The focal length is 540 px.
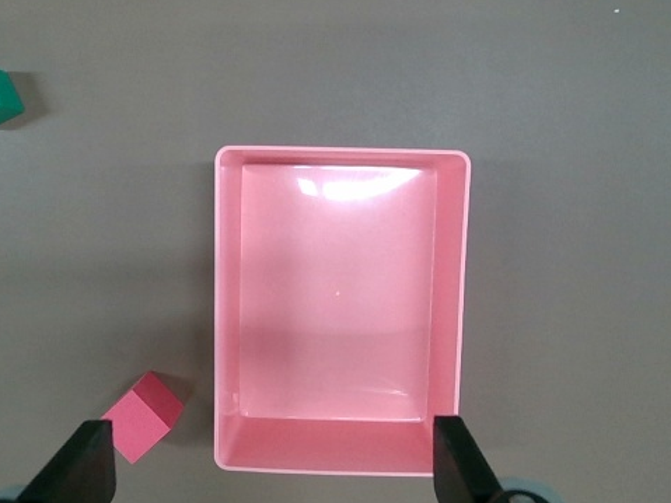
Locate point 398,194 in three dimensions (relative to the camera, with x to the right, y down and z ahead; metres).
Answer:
(0.070, -0.065, 0.608)

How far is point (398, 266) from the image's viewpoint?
620 millimetres

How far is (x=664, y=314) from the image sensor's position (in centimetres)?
63.5

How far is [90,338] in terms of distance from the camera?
2.050ft

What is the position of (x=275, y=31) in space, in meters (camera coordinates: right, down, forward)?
(-0.066, -0.241, 0.581)

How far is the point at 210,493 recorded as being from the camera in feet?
2.147

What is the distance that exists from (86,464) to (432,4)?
1.894 ft

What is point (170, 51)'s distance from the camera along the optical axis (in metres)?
0.582

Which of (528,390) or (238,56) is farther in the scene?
(528,390)

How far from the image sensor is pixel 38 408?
63.5 cm

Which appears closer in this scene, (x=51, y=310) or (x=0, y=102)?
(x=0, y=102)

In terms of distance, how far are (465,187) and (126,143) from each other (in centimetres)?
37.1

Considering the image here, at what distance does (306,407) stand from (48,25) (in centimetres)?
52.2

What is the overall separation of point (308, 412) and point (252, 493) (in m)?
0.123

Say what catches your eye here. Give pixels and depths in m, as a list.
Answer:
- pink bin (342, 152): 0.507 m

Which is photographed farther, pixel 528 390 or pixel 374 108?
pixel 528 390

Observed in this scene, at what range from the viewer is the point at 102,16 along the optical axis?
0.574 m

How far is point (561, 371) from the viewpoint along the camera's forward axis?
0.642m
